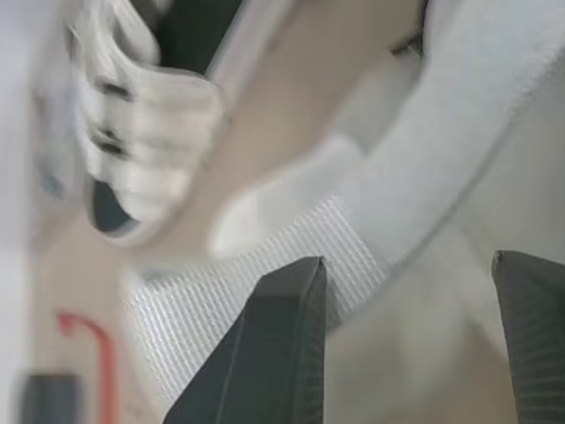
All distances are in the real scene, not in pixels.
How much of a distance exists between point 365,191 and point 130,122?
0.835 feet

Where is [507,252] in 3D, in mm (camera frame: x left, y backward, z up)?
(-32, -85, -6)

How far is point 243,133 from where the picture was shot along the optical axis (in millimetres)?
327

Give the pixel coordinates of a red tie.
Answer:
(104, 384)

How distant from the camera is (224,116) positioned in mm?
328

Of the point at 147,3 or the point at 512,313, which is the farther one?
the point at 147,3

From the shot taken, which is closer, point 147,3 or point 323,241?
point 323,241

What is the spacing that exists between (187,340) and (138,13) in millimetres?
280

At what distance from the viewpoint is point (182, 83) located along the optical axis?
315 millimetres

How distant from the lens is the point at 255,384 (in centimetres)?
6.5

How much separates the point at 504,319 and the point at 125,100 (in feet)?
0.906

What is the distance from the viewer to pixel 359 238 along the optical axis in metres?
0.101

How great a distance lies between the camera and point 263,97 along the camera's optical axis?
316 mm

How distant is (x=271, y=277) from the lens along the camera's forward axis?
0.086 m

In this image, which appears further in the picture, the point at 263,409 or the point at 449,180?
the point at 449,180

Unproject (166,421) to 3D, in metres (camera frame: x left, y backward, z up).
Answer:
(0.012, -0.065, -0.022)

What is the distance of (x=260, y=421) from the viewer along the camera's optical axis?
2.43 inches

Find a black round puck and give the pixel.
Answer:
(46, 413)
